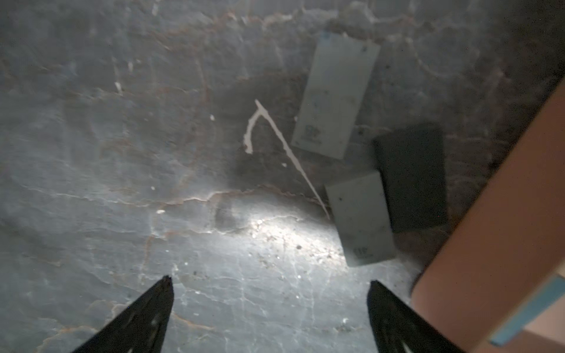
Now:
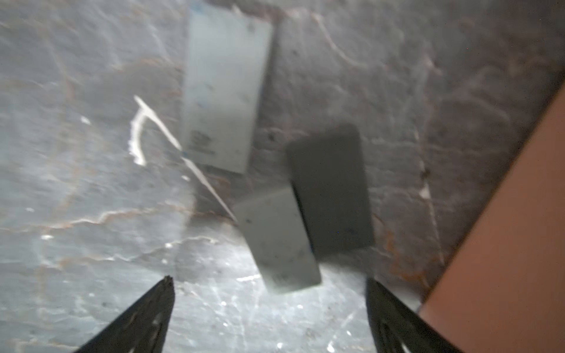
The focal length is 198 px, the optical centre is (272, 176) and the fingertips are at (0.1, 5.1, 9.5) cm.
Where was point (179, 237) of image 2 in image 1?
[270, 215]
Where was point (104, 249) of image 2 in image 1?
[205, 223]
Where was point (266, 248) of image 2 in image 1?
[352, 223]
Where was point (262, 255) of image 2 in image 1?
[348, 229]
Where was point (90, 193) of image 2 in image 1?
[204, 175]
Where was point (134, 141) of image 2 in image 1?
[247, 134]
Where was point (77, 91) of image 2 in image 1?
[211, 96]
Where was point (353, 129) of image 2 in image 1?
[436, 125]
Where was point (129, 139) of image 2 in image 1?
[244, 133]
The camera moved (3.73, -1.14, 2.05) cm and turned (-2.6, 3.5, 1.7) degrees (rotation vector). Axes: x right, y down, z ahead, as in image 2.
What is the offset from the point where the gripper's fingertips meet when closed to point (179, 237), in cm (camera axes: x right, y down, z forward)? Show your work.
Same point in image 1: (270, 215)
Lens distortion: small
Without the rotation = (270, 215) rotated by (2.6, -3.5, -1.7) degrees = (259, 206)
Shift in x = 259 − 179 = 80 px
Pixels from centre = 259 − 272 = -13 px
Depth = (focal length × move right − pixels from centre × move ahead) ÷ shift = (198 × 3.73 − (-13) × 2.05) ÷ 80 = (738.54 − (-26.65)) ÷ 80 = 765.19 ÷ 80 = 9.6 cm
Right of the camera ≈ -4.5 cm
Down from the camera ≈ 2.7 cm
Offset = (right, down, depth) − fingertips = (-4.5, 2.7, 9.6) − (0.1, 5.1, 9.5) = (-4.6, -2.4, 0.1) cm
Would the fingertips close on that exact spot? no
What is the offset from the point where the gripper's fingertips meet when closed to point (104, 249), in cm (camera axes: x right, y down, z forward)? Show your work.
Same point in image 1: (205, 223)
Lens distortion: small
Without the rotation = (205, 223) rotated by (2.6, -3.5, -1.7) degrees = (193, 217)
Shift in x = 193 − 104 = 89 px
Pixels from centre = 193 − 272 = -79 px
Depth = (focal length × move right − pixels from centre × move ahead) ÷ shift = (198 × 3.73 − (-79) × 2.05) ÷ 89 = (738.54 − (-161.95)) ÷ 89 = 900.49 ÷ 89 = 10.1 cm
Right of the camera ≈ -8.6 cm
Down from the camera ≈ 3.5 cm
Offset = (right, down, depth) − fingertips = (-8.6, 3.5, 10.1) − (0.1, 5.1, 9.5) = (-8.7, -1.6, 0.6) cm
Would the fingertips close on that exact spot? no
